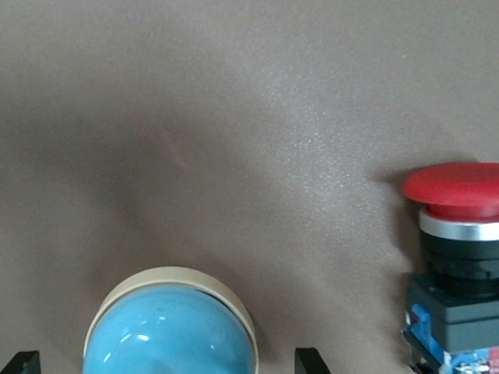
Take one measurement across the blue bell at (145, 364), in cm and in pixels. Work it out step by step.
Actual span ≈ 5.7 cm
Edge pixels: (82, 364), (257, 364)
Apparent span = 257 - 82 = 175 px
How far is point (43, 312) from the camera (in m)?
0.17
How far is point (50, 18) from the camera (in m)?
0.15
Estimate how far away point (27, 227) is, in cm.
15.9
